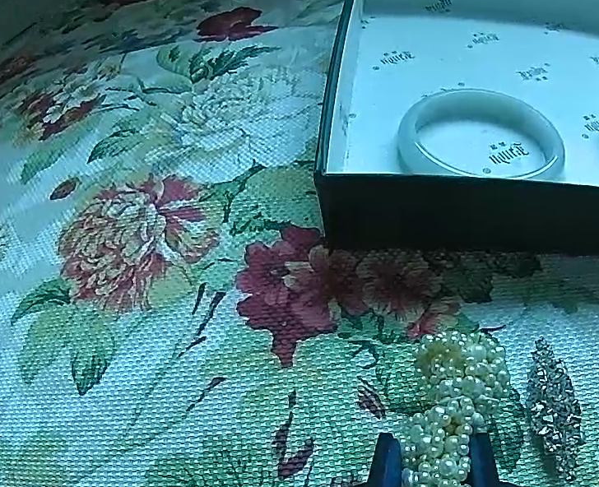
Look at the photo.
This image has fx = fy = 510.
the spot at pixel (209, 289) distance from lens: 0.174 m
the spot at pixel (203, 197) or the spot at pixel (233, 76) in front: the spot at pixel (203, 197)
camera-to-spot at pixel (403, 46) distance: 0.263 m
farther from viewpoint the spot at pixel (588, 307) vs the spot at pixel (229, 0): the spot at pixel (229, 0)
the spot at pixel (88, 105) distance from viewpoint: 0.271 m
